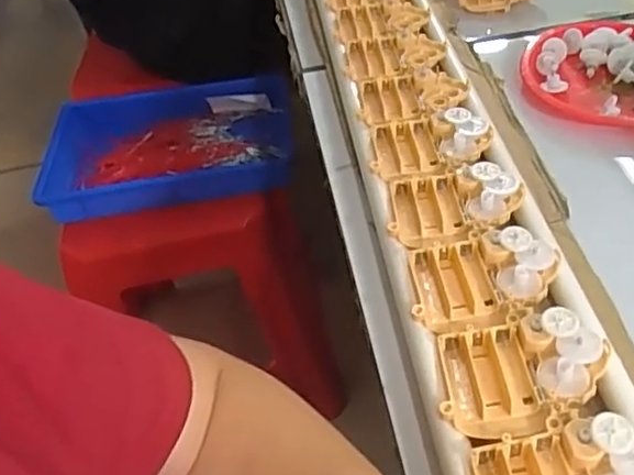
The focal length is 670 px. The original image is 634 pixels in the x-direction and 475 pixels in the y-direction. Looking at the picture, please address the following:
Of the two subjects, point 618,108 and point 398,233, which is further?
point 618,108

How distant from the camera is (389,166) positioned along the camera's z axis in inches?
21.60

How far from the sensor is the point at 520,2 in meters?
0.75

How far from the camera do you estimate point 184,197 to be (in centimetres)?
103.9

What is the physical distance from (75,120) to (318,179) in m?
0.45

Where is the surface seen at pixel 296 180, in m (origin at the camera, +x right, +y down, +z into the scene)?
(-0.040, -0.116, 1.374)

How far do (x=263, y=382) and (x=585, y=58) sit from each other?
19.04 inches

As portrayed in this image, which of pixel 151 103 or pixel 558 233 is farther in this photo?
pixel 151 103

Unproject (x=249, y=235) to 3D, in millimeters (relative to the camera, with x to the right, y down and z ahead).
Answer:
(-99, -5, 1064)

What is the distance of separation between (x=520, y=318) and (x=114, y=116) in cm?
96.8

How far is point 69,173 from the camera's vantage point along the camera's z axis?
1.15 metres

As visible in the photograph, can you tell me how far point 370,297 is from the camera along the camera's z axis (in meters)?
0.49

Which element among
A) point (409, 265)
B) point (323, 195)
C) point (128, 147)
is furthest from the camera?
point (323, 195)

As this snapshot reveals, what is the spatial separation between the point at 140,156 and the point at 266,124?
21.6 cm

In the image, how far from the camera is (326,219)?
1.40 m

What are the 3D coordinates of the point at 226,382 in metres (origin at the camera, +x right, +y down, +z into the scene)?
(-0.045, 0.074, 0.374)

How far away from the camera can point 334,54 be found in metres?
0.69

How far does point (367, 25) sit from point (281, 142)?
47.8 cm

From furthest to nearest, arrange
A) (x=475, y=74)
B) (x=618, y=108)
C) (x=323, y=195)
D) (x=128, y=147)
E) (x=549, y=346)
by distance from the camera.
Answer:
(x=323, y=195) > (x=128, y=147) > (x=475, y=74) > (x=618, y=108) > (x=549, y=346)

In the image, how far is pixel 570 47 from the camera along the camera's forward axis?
0.66m

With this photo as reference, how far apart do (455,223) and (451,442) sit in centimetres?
16.7

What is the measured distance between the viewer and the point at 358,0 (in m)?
0.75

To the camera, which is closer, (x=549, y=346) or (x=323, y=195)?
(x=549, y=346)
